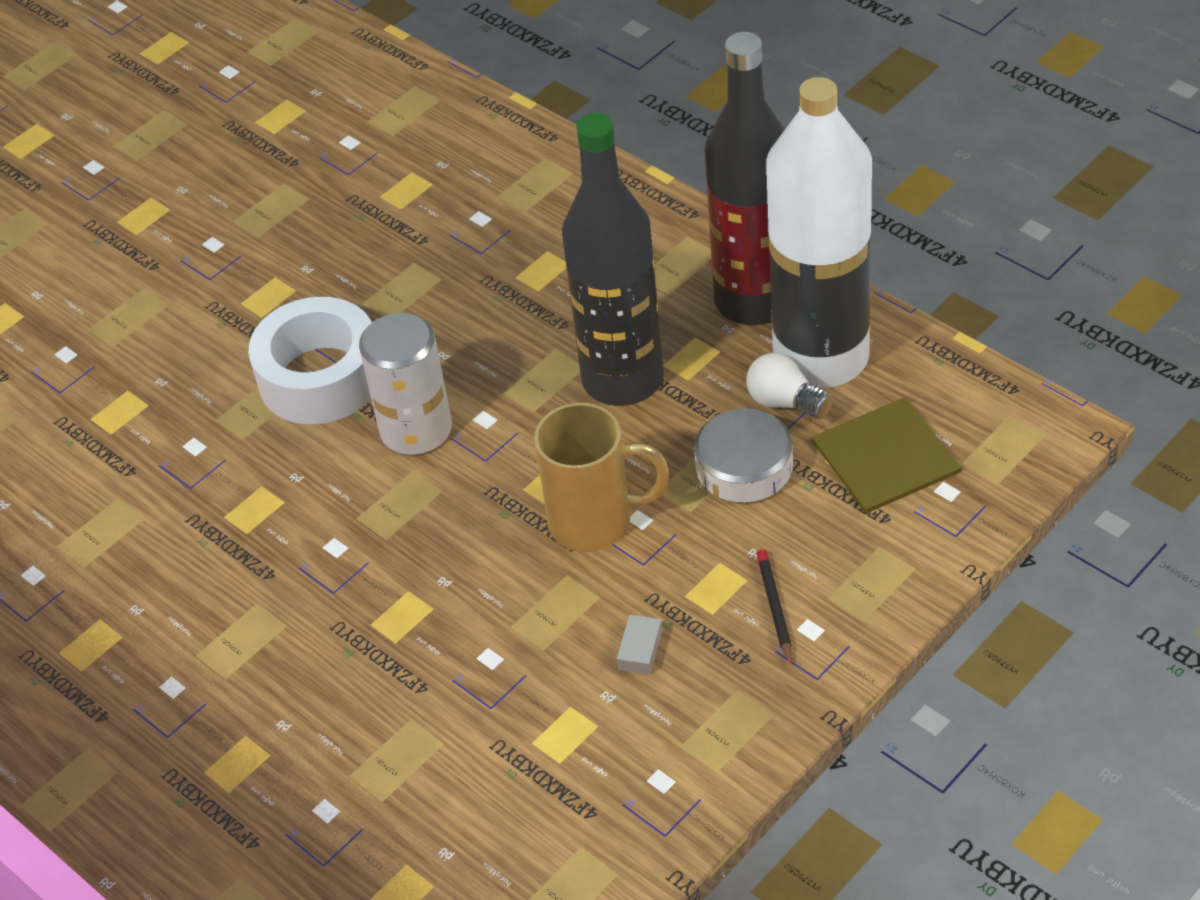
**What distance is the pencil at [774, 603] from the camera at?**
about 1.84 m

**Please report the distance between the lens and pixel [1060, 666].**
about 2.61 m

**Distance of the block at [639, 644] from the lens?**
about 1.81 m

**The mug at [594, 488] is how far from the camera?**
about 1.84 m

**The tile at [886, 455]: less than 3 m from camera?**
yes

